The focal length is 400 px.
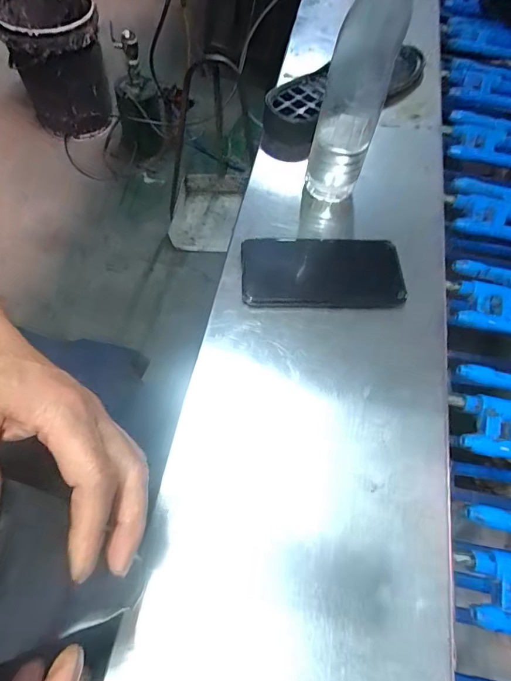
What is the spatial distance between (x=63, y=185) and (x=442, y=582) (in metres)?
1.885

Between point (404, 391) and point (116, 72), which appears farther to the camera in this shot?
point (116, 72)

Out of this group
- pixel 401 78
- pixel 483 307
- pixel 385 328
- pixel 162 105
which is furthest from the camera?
pixel 162 105

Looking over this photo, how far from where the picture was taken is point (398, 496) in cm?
32.2

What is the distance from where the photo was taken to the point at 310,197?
0.488m

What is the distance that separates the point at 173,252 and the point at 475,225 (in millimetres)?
1079

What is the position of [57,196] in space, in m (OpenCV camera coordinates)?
(-0.838, -0.612, 1.691)

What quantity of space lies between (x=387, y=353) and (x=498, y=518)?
0.181 metres

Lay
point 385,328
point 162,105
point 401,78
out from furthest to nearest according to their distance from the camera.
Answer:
1. point 162,105
2. point 401,78
3. point 385,328

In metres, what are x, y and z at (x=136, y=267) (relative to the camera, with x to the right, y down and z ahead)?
(-0.418, -0.257, 1.406)

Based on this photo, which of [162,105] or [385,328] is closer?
[385,328]

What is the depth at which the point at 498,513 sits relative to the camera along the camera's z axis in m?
0.366

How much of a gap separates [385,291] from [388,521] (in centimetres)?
21.6

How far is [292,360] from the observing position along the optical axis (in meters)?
0.377

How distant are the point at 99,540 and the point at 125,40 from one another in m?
1.641

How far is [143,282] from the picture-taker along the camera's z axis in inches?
55.70

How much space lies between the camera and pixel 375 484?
12.95 inches

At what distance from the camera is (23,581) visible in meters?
0.179

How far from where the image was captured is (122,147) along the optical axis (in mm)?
1626

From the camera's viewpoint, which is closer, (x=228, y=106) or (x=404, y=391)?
(x=404, y=391)

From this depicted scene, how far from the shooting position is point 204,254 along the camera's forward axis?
1448 millimetres

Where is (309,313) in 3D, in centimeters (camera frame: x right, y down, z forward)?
(5.4, -2.7, 39.9)

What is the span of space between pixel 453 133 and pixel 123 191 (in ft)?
4.467
